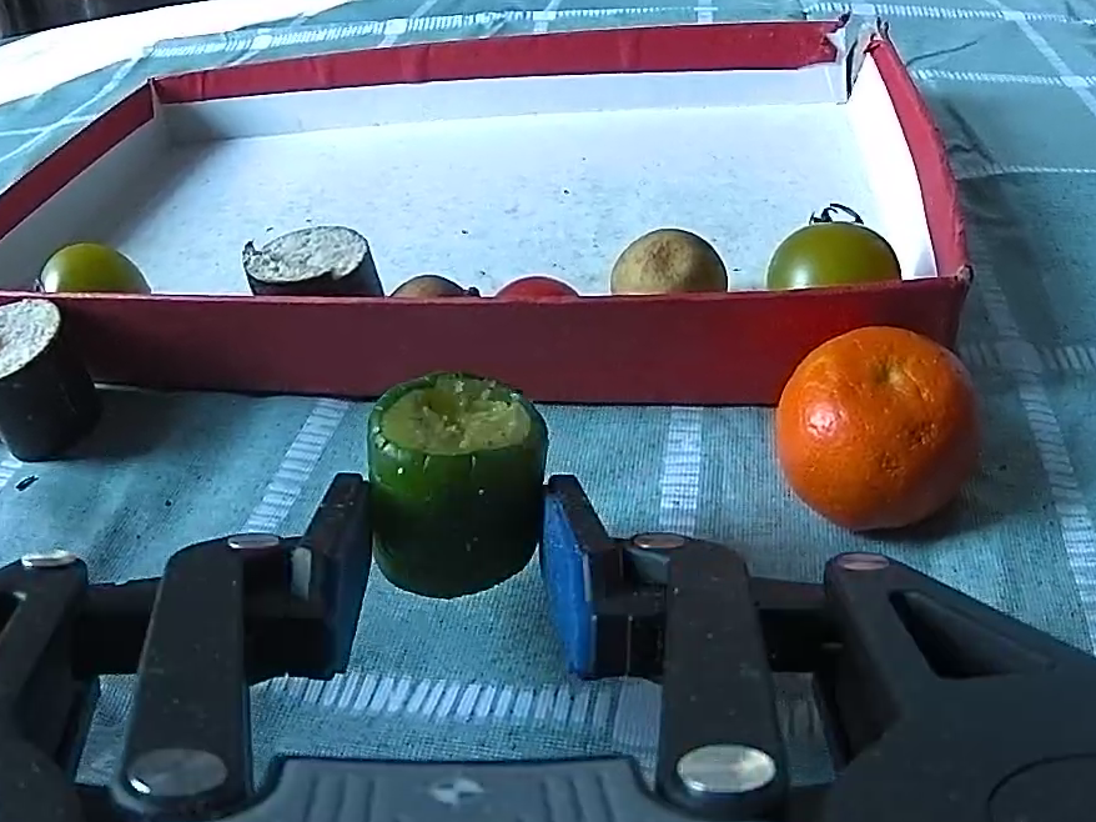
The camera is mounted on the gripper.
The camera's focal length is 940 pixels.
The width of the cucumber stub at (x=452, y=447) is 1.0 inches.
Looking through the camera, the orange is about 6.3 inches away.
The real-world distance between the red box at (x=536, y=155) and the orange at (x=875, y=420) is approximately 8.0 inches.
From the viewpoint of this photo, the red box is 13.5 inches away.
